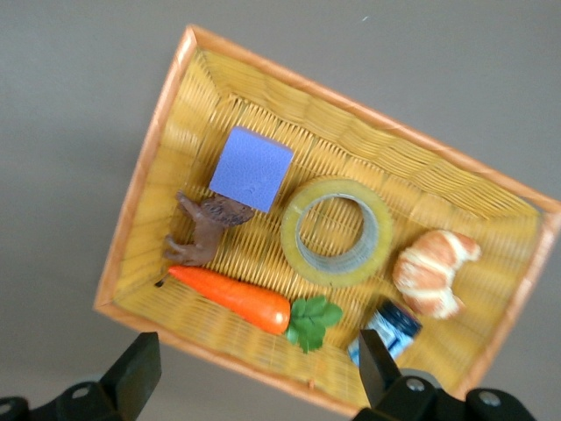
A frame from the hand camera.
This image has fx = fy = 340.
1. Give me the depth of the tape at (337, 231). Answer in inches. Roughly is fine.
15 inches
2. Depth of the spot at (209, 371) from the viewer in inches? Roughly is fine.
16 inches
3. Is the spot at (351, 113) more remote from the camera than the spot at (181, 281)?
No
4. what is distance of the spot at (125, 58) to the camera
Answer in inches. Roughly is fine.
14 inches
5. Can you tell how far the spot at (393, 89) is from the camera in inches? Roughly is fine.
14 inches
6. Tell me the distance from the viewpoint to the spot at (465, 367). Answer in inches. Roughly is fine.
14 inches
